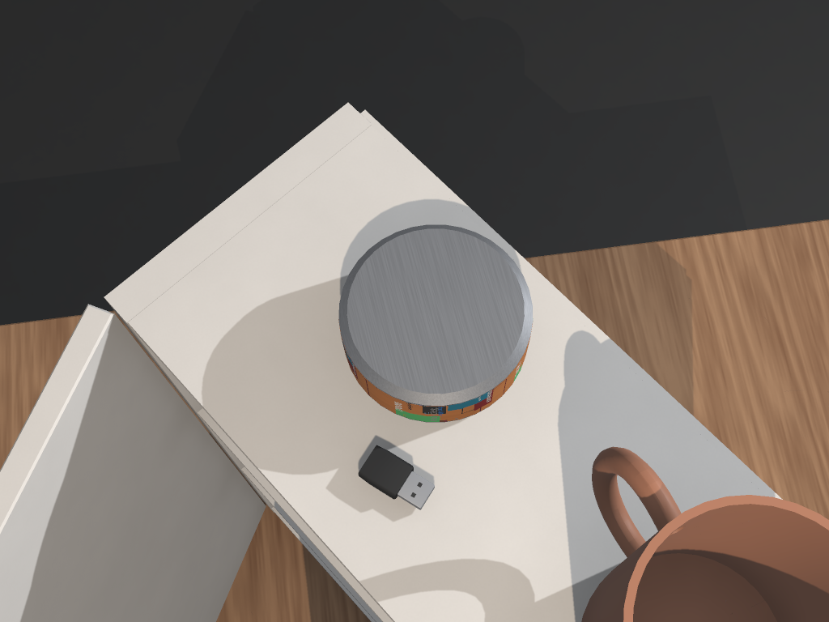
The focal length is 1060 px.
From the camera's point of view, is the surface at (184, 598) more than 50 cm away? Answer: Yes.
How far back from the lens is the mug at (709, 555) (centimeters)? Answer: ~44.3 cm.
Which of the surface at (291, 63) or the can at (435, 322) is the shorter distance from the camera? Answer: The can at (435, 322).
